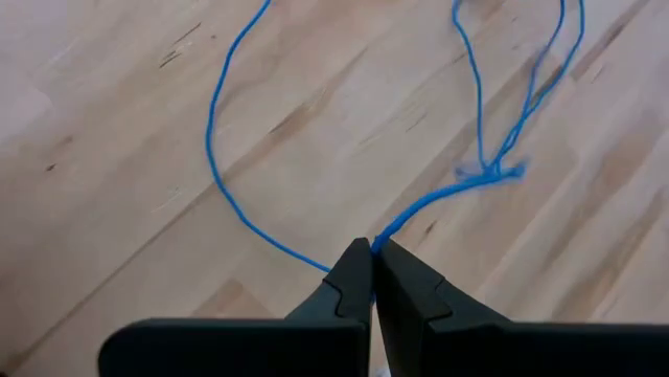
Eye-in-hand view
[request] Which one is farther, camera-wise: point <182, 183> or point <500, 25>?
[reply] point <500, 25>
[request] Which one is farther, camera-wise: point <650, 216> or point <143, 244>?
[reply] point <650, 216>
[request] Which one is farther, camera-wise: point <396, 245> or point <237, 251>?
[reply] point <237, 251>
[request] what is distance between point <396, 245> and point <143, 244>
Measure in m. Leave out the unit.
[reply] 0.156
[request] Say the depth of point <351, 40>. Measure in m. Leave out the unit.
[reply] 0.225
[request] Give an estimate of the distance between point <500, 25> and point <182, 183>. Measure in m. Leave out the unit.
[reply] 0.254
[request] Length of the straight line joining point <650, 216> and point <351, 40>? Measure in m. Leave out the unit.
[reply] 0.290
